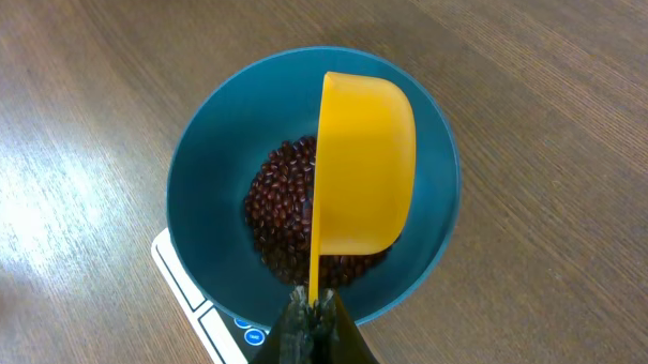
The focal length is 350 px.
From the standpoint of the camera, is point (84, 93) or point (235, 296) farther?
point (84, 93)

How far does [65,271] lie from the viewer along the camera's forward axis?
317 millimetres

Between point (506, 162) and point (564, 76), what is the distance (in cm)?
9.6

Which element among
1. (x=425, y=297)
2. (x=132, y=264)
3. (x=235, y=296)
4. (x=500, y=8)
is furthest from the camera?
(x=500, y=8)

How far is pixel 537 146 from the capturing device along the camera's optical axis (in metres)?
0.28

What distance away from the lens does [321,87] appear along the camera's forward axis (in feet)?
0.79

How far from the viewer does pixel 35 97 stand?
1.292 feet

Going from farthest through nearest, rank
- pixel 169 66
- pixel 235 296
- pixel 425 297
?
pixel 169 66 → pixel 425 297 → pixel 235 296

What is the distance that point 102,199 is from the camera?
0.33 metres

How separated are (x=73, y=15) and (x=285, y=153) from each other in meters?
0.38

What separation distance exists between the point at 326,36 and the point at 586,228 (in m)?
0.28

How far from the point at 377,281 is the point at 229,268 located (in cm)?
9.4

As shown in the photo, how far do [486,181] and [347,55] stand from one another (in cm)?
15.4

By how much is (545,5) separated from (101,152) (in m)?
0.46

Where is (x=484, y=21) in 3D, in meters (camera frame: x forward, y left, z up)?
(0.327, -0.152, 0.152)

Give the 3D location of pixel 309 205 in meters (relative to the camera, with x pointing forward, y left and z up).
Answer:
(0.249, 0.011, -0.016)

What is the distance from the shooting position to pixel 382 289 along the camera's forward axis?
201 millimetres

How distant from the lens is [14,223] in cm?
34.4

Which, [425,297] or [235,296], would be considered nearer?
[235,296]

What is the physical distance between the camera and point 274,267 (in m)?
0.24

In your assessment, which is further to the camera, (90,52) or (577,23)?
(90,52)

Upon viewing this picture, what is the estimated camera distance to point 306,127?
0.27m

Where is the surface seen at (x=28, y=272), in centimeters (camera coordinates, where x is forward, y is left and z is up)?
(32.3, 28.0, -8.6)
